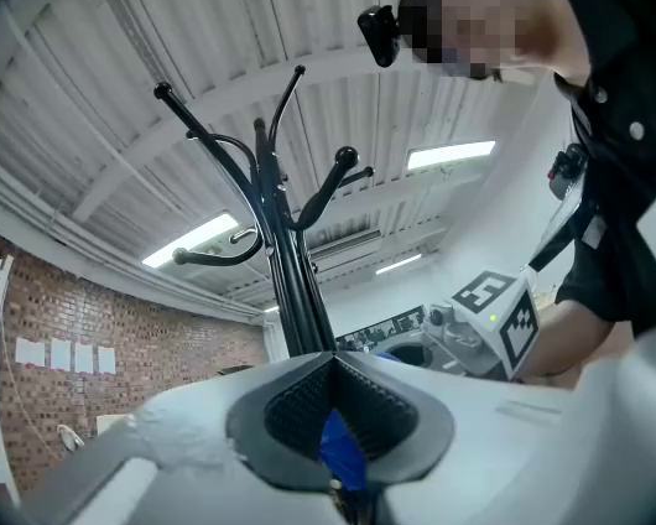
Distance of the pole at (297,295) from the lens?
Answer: 18.9 centimetres.
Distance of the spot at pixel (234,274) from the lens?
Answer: 340.2 centimetres.
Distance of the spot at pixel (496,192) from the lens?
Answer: 238.6 centimetres.
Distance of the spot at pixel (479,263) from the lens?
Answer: 338.8 centimetres.
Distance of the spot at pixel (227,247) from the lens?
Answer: 257.7 centimetres.
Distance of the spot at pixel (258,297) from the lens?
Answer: 414.0 centimetres.
